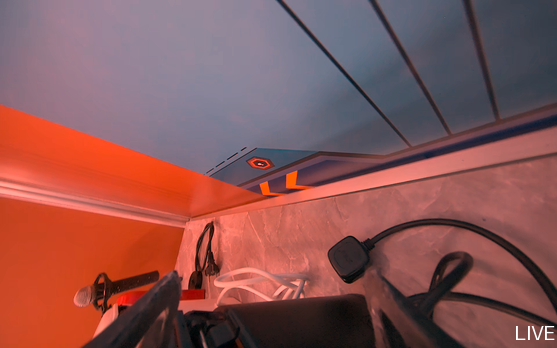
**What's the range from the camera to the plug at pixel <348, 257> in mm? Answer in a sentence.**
The camera's distance to the plug at pixel <348, 257> comes out to 244 mm.

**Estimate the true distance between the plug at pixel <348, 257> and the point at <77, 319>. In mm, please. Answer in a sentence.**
The 3D distance between the plug at pixel <348, 257> and the point at <77, 319> comes to 943 mm.

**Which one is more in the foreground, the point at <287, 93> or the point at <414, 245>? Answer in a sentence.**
From the camera's viewpoint, the closer of the point at <287, 93> and the point at <414, 245> is the point at <287, 93>.

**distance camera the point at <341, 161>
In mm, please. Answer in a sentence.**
The estimated depth of the point at <341, 161> from the camera is 300 mm.

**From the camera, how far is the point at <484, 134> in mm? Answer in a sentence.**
From the viewpoint of this photo, the point at <484, 134> is 205 mm away.

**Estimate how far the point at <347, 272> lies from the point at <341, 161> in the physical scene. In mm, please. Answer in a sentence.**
The 3D distance between the point at <341, 161> and the point at <347, 272> comes to 144 mm.

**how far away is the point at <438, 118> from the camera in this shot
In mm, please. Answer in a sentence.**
Looking through the camera, the point at <438, 118> is about 202 mm away.

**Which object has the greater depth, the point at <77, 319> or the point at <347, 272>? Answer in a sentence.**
Depth comparison of the point at <77, 319> and the point at <347, 272>: the farther is the point at <77, 319>.

